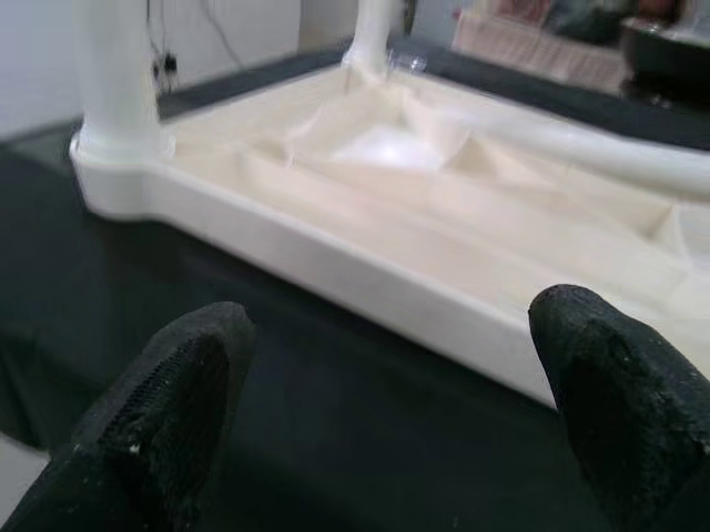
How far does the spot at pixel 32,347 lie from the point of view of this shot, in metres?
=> 0.197 m
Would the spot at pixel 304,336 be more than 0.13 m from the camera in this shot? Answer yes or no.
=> yes
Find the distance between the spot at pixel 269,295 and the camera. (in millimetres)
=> 236 mm
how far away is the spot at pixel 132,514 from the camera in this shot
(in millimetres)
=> 61 mm
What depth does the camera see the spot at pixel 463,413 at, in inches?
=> 8.1 in
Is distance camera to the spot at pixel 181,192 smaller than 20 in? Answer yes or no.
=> yes
